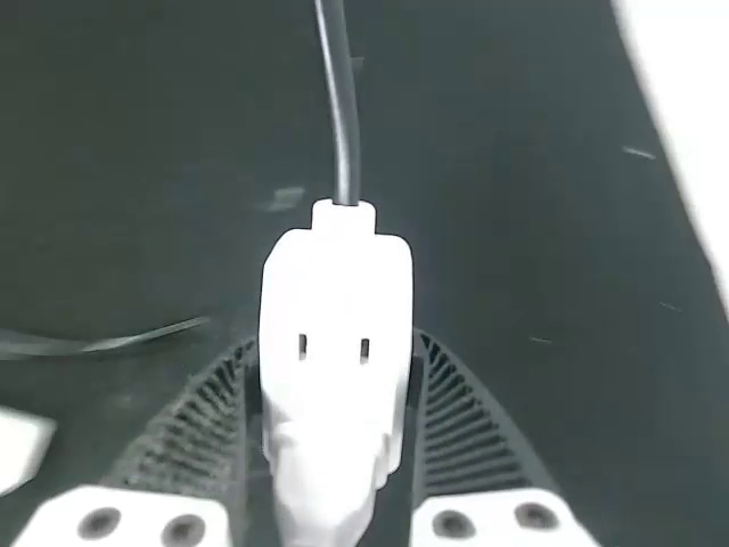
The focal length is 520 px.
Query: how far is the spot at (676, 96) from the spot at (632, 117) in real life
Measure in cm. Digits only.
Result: 4.3
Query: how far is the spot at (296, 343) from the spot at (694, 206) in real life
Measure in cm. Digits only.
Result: 35.6
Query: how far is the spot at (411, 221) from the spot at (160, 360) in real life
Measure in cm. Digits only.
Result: 16.8
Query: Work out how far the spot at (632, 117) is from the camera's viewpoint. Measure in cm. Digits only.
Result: 36.8
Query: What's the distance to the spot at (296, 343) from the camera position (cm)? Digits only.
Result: 11.0
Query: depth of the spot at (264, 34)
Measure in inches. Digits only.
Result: 13.1
